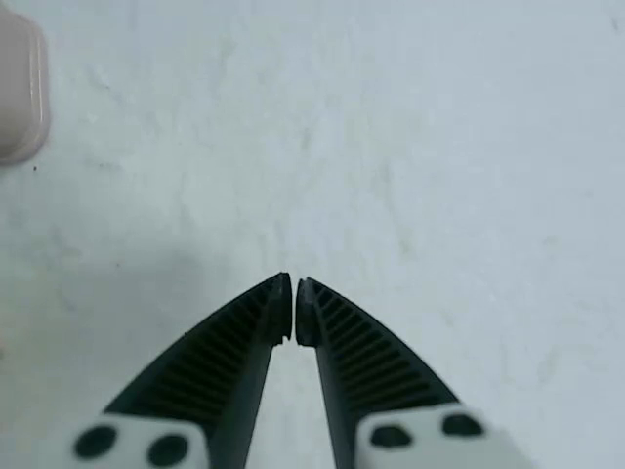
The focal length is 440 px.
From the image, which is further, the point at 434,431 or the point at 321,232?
the point at 321,232

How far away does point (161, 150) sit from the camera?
0.209 metres

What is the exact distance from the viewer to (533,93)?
0.222m

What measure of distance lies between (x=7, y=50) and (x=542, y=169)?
0.250 m

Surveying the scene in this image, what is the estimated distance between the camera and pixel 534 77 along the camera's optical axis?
0.732ft

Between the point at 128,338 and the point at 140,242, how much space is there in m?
0.042

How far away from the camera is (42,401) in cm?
18.8

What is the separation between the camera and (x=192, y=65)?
217 millimetres

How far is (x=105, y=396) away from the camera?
190 mm

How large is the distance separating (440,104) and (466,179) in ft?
0.131

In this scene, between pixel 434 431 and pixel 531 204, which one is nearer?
pixel 434 431

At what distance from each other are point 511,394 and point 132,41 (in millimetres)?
244

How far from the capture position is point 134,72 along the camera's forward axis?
0.706 ft

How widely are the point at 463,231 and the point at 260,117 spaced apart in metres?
0.111

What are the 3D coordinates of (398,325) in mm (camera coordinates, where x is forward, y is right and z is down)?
(200, 36, 41)

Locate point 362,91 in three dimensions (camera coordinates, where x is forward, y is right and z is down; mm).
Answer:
(218, 21, -71)

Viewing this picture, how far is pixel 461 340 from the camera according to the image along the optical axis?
199 millimetres

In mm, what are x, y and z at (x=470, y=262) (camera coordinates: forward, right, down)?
(206, 70, 13)

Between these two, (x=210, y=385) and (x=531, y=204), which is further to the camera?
(x=531, y=204)

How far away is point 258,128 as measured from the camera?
0.213 metres

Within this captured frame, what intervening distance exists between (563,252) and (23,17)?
284mm
